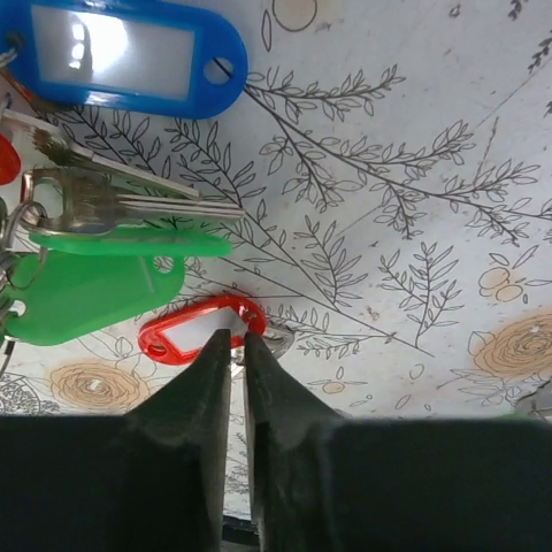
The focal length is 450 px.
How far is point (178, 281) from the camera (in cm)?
12.4
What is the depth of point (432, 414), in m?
0.204
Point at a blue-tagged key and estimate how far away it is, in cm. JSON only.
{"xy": [163, 58], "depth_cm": 9.0}
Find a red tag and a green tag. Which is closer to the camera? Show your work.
Red tag: pixel (174, 338), depth ~ 16.0 cm
Green tag: pixel (128, 240), depth ~ 9.5 cm
Compare the depths: 9.5 < 16.0
Closer: green tag
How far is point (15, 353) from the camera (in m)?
0.168
